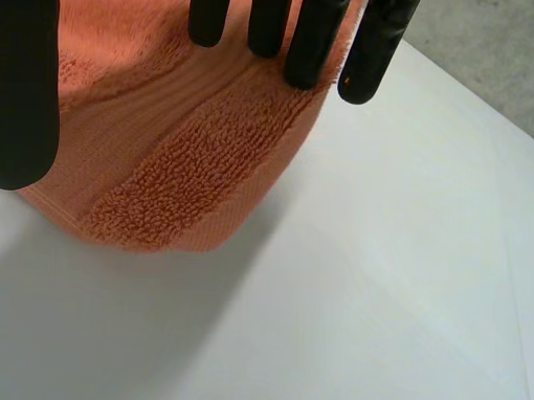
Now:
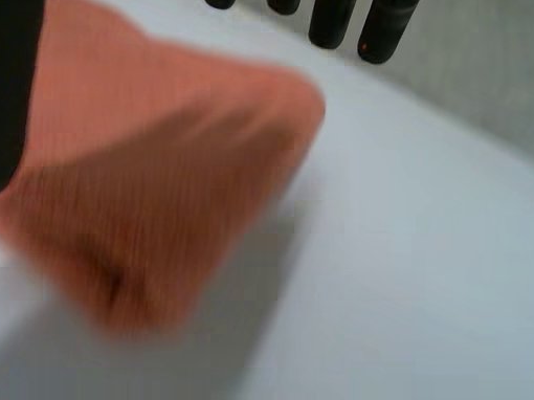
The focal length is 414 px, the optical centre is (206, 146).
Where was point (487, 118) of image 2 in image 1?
[429, 39]
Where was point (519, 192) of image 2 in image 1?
[426, 89]
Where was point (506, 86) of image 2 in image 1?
[449, 11]
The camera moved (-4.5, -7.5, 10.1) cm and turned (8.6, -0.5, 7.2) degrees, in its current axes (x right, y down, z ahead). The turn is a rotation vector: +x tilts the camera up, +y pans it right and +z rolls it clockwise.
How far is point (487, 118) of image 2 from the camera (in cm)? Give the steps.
Match in image 1: (429, 39)
Lens distortion: small
Corrected for the turn = (429, 39) rotated by (-8.6, 0.5, -7.2) degrees = (416, 77)
Disparity in x = 416 - 487 = -71 px
Pixels from centre = 416 - 206 = 210 px
Depth = (focal length * move right - pixels from centre * move ahead) / disparity = (414 * (-4.5) - 210 * 10.1) / (-71) = (-1863 - 2121) / (-71) = -3984 / (-71) = 56.1 cm
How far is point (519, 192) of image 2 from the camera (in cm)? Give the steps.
Match in image 1: (426, 89)
Lens distortion: small
Corrected for the turn = (426, 89) rotated by (-8.6, 0.5, -7.2) degrees = (423, 124)
Disparity in x = 423 - 519 = -96 px
Pixels from centre = 423 - 206 = 217 px
Depth = (focal length * move right - pixels from centre * move ahead) / disparity = (414 * (-4.5) - 217 * 10.1) / (-96) = (-1863 - 2191.7) / (-96) = -4054.7 / (-96) = 42.2 cm
